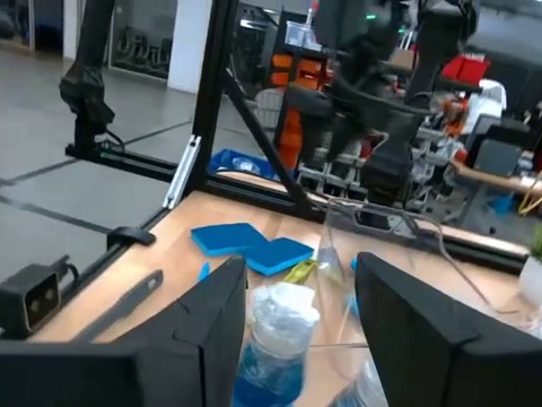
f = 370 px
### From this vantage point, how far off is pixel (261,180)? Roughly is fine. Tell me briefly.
The depth is 805 millimeters.

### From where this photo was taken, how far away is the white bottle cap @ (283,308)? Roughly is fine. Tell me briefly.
It's about 178 millimeters away.

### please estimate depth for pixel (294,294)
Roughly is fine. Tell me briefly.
The depth is 188 millimeters.

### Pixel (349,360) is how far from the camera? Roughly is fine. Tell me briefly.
About 380 millimeters.

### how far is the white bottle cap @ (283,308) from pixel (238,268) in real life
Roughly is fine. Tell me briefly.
Looks like 93 millimeters.

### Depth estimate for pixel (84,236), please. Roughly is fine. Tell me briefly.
It's about 1908 millimeters away.

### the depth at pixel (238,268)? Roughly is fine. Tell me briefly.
Approximately 93 millimeters.

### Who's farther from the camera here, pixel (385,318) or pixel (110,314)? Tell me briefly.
Pixel (110,314) is the more distant one.

